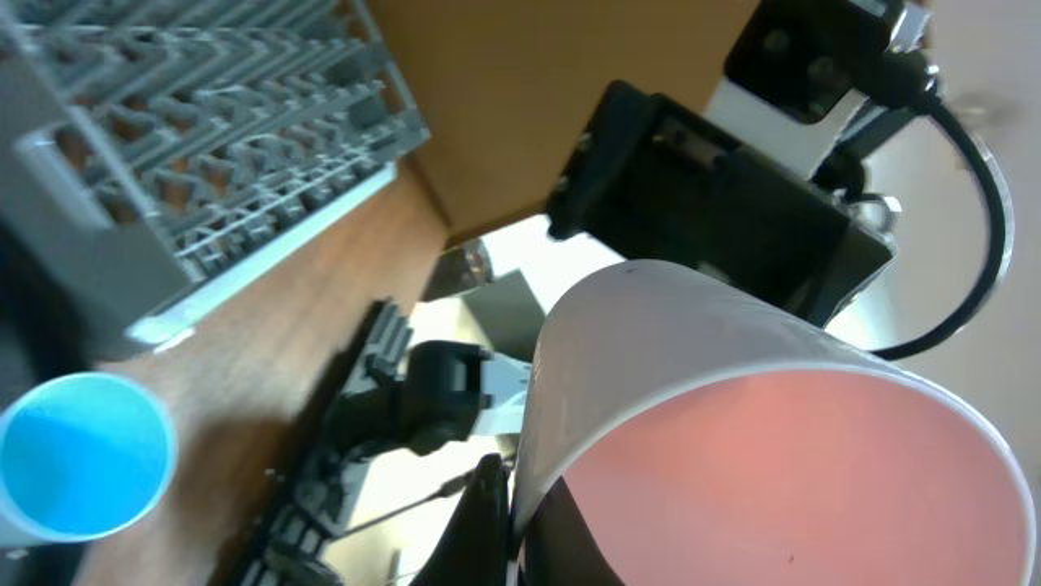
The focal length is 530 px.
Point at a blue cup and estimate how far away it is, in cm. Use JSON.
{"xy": [88, 437], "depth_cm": 28.4}
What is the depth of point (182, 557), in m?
0.356
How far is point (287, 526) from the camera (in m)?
0.414
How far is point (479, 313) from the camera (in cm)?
273.4
